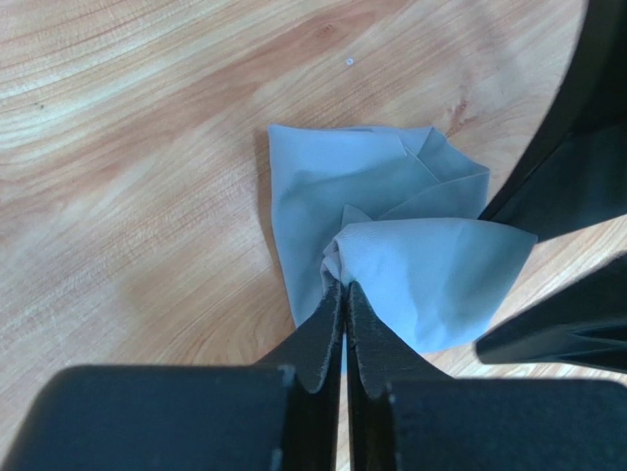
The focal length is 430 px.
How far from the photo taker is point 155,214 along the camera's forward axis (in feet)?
0.515

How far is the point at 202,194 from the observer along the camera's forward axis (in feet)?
0.532

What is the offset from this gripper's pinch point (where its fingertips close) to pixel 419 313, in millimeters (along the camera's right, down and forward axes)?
(30, 10, 15)

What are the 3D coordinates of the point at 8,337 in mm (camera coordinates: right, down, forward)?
(-97, 33, 143)

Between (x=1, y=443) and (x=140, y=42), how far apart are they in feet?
0.462

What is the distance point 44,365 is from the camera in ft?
0.479

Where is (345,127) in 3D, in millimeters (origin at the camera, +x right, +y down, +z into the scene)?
(14, -46, 180)

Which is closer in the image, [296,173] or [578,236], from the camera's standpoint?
[296,173]

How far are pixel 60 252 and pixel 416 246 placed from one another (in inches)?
4.77

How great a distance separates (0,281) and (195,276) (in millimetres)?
59

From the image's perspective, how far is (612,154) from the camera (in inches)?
5.23

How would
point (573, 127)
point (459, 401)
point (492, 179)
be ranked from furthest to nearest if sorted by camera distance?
1. point (492, 179)
2. point (573, 127)
3. point (459, 401)

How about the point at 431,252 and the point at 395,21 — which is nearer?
the point at 431,252

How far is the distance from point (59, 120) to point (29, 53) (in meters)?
0.023

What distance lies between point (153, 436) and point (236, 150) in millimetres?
144

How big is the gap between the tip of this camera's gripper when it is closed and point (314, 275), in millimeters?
24

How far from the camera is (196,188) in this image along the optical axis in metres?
0.161

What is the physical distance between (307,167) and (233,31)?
2.32 inches

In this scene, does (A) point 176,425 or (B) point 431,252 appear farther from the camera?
(B) point 431,252

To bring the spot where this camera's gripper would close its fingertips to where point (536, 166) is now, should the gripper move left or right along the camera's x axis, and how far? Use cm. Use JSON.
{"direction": "right", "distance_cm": 6.5}

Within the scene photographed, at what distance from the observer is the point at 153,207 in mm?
157

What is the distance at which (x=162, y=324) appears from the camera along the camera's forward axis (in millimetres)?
158

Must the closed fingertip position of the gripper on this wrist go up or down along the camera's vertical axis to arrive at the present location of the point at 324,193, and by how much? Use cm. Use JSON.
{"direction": "up", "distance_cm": 3.7}

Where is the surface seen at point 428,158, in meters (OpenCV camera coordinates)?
(0.052, -0.035, 0.188)

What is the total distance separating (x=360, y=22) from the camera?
183 mm

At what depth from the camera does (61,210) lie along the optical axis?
0.148m

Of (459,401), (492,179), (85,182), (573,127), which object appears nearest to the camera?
(459,401)
